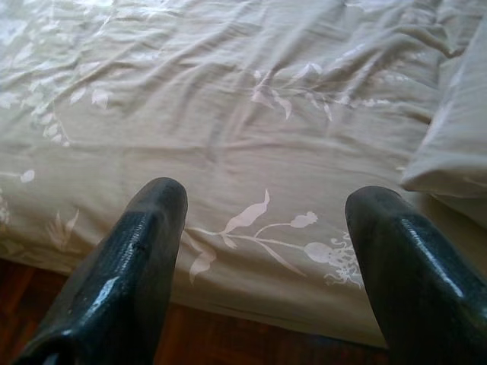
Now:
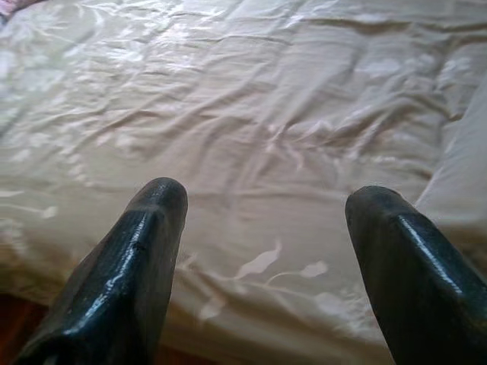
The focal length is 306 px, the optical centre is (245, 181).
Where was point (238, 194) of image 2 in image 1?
[224, 146]
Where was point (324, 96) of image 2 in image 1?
[313, 37]
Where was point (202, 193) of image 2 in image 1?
[185, 148]
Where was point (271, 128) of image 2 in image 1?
[256, 75]
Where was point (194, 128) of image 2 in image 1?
[174, 78]
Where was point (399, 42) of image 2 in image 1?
out of view
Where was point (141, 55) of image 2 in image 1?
[110, 0]
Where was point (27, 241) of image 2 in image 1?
[9, 207]
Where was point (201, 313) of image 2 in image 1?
[191, 268]
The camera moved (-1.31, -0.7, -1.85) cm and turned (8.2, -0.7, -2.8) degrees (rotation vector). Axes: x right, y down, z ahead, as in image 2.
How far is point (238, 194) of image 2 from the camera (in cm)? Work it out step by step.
Match in image 1: (224, 146)
Lens distortion: small
With the camera's turn undone = (224, 146) rotated by (-8.2, 0.7, 2.8) degrees = (229, 189)
Shift in x = 229 - 238 = -9 px, too small to triangulate
Depth by eye ~ 43.2 cm
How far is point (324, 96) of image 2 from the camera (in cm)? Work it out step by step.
Match in image 1: (313, 37)
Lens distortion: small
With the camera's turn undone = (313, 37) rotated by (-8.2, 0.7, 2.8) degrees = (319, 90)
Shift in y = 90 - 96 = -6 px, too small to triangulate
Depth by eye ~ 51.9 cm
